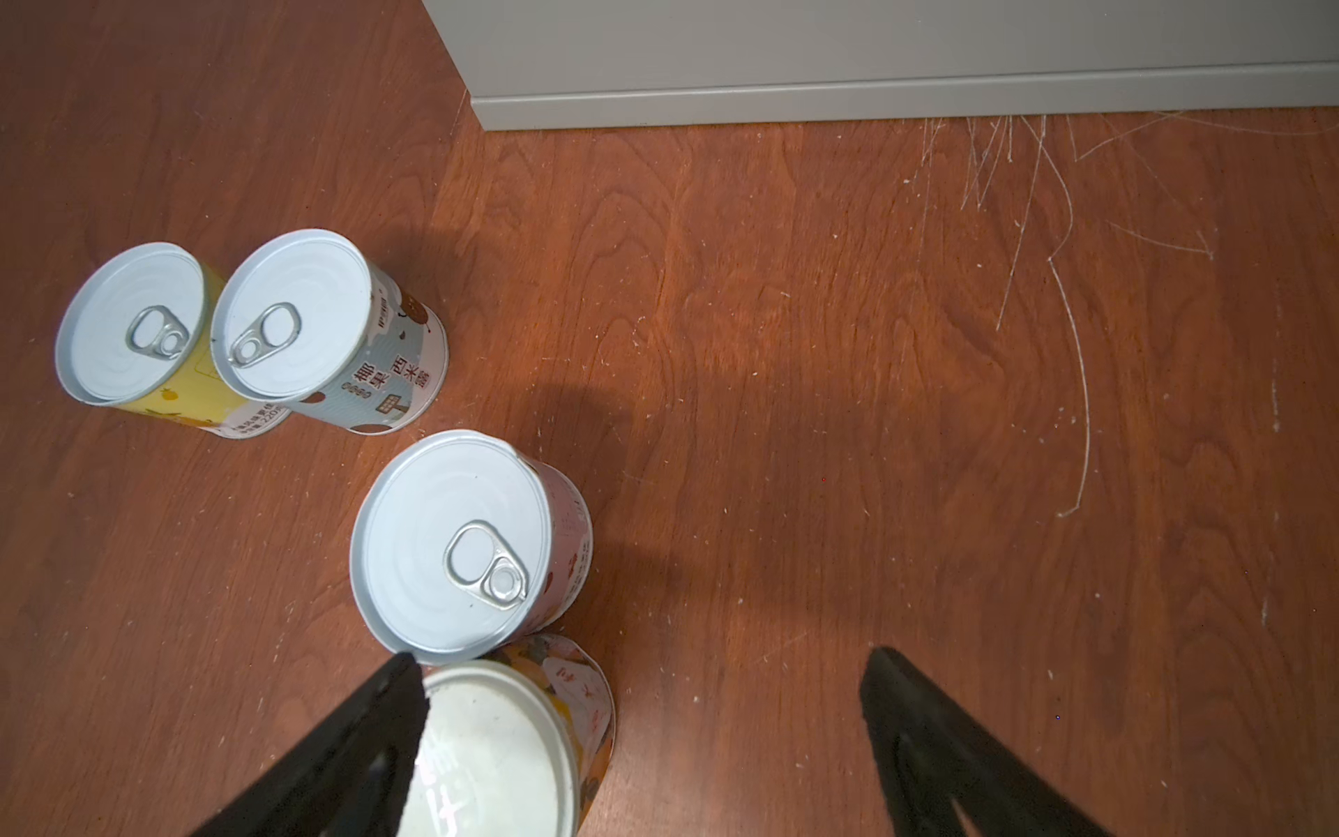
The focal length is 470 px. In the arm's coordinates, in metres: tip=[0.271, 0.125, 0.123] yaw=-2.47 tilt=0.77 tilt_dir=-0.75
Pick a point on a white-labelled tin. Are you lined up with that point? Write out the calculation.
White-labelled tin: at (328, 344)
Spot straight below the gripper: (674, 612)
Offset right in the picture ≈ -0.135 m
Offset up in the picture ≈ 0.102 m
Picture right, in the arm's axes = (cos(yaw), sin(yaw)) = (cos(-2.47), sin(-2.47)) = (-0.783, -0.622)
Picture up, in the arm's axes = (-sin(yaw), cos(yaw)) = (0.622, -0.783)
Move = offset right × picture right + offset up × picture up = -0.135 × (-0.783, -0.622) + 0.102 × (0.622, -0.783) = (0.169, 0.004) m
Goal = tip + move = (0.271, 0.125) + (0.169, 0.004) = (0.440, 0.129) m
Distance to move = √(0.169² + 0.004²) = 0.169 m
Lined up (within 0.02 m)? 0.169 ≥ 0.02, so no
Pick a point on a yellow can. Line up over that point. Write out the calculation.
Yellow can: at (132, 341)
Spot straight below the gripper: (674, 612)
Offset right in the picture ≈ -0.235 m
Offset up in the picture ≈ 0.110 m
Picture right, in the arm's axes = (cos(yaw), sin(yaw)) = (cos(-2.47), sin(-2.47)) = (-0.783, -0.622)
Picture up, in the arm's axes = (-sin(yaw), cos(yaw)) = (0.622, -0.783)
Move = offset right × picture right + offset up × picture up = -0.235 × (-0.783, -0.622) + 0.110 × (0.622, -0.783) = (0.252, 0.060) m
Goal = tip + move = (0.271, 0.125) + (0.252, 0.060) = (0.523, 0.185) m
Distance to move = √(0.252² + 0.060²) = 0.259 m
Lined up before moving (within 0.02 m)? 0.259 ≥ 0.02, so no
